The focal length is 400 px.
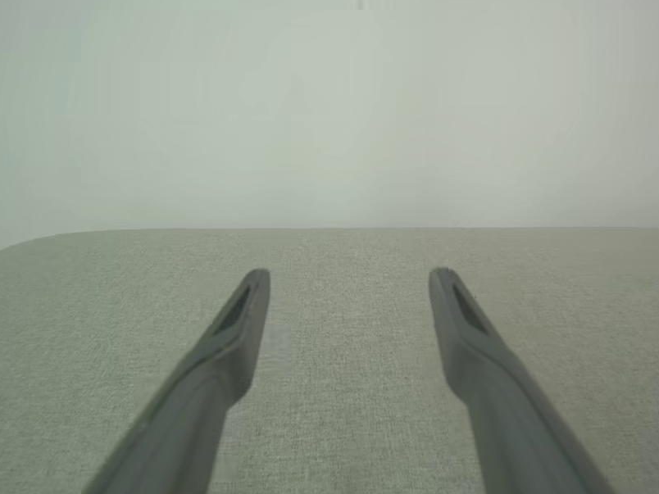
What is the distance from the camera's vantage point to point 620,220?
0.68 m

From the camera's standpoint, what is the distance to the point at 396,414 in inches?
8.76

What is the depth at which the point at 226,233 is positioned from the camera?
1.511ft

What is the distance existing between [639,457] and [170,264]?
384 mm

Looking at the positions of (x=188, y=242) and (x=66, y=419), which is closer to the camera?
(x=66, y=419)

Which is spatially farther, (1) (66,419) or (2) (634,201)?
(2) (634,201)

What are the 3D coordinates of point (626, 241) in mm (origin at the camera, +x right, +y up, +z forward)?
(345, 7, 441)

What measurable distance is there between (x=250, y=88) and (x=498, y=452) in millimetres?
583

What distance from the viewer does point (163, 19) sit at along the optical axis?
20.83 inches

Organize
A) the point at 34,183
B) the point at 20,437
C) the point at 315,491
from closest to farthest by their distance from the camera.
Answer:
the point at 315,491 → the point at 20,437 → the point at 34,183

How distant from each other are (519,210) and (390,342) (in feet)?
1.64

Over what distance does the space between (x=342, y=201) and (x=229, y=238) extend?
253mm

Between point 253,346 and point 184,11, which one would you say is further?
point 184,11

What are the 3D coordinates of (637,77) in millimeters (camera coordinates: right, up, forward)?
(469, 260, 585)

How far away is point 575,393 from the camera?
23.7cm

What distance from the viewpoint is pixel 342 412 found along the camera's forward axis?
224mm

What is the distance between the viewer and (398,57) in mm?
563

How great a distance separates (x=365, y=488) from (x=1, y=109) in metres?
0.67

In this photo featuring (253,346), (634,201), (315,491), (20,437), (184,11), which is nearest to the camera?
(253,346)

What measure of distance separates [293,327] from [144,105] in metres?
0.44

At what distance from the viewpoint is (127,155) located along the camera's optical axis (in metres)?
0.59

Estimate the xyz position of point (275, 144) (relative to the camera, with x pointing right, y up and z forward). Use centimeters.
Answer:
(-7.8, 15.1, 60.2)

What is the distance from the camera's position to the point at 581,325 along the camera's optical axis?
29.5 cm
